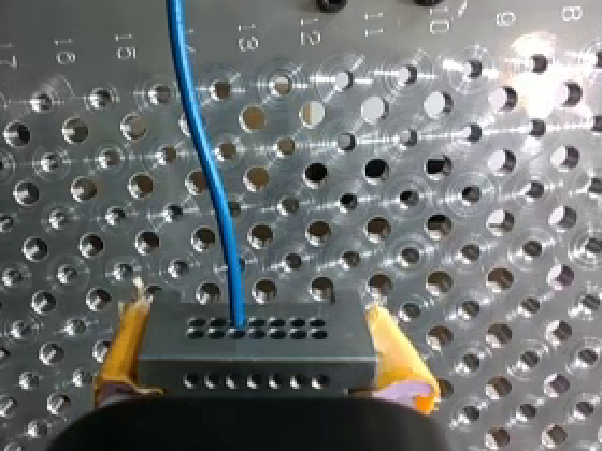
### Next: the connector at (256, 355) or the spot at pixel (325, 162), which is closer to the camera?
the connector at (256, 355)

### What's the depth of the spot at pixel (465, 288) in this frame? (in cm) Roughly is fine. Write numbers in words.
twenty-three centimetres

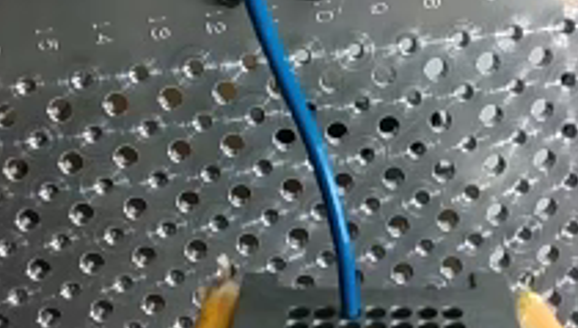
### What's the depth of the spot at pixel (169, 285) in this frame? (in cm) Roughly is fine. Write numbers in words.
thirty-three centimetres

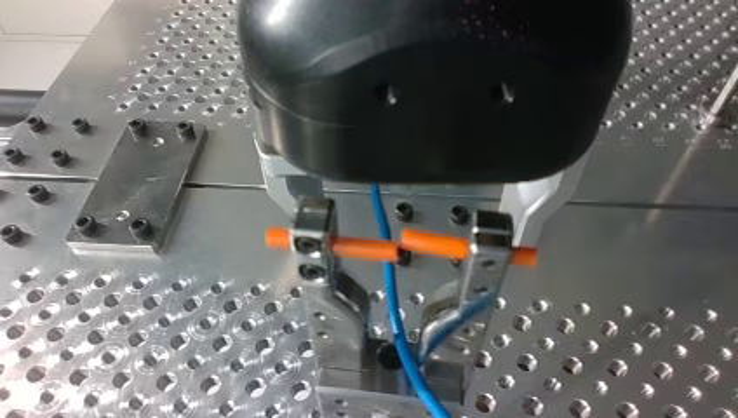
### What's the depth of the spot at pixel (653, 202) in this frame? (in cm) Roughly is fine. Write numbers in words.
thirty centimetres

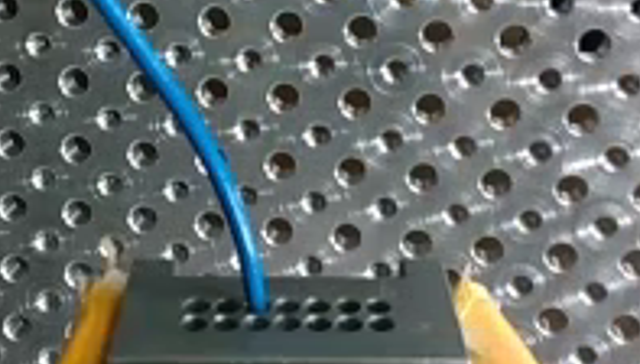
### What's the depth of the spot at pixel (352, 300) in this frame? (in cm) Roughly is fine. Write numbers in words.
thirteen centimetres

